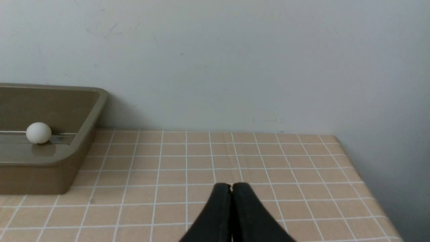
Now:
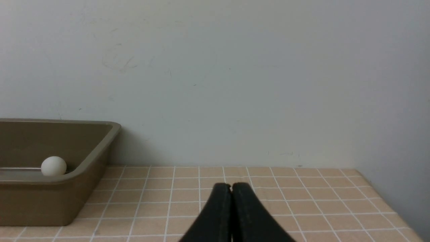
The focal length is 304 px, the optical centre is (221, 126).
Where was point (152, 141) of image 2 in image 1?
[140, 106]
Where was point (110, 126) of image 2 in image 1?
[98, 94]
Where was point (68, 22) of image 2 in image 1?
out of view
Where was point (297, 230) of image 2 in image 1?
[273, 199]
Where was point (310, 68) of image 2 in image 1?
[298, 39]
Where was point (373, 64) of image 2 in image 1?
[361, 37]
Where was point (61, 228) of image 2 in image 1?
[58, 196]
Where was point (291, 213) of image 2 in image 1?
[269, 182]
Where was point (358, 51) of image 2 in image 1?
[348, 24]
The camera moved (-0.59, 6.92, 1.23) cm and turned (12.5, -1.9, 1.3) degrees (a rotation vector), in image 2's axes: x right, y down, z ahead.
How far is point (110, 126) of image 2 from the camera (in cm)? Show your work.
Match in image 1: (98, 94)
Lens distortion: small
Corrected for the turn = (98, 94) rotated by (-12.5, 1.9, -1.3) degrees = (109, 163)
Parallax in y = 163 − 126 = 37 px
Pixels from centre = 163 − 126 = 37 px
Depth = (focal length × move down − pixels from centre × move ahead) ÷ parallax = (304 × 6.92 − 37 × 1.23) ÷ 37 = (2103.68 − 45.51) ÷ 37 = 2058.17 ÷ 37 = 55.6 cm
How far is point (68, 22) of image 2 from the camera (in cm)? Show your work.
Match in image 1: out of view, so can't triangulate
Depth by eye ≈ 53.2 cm
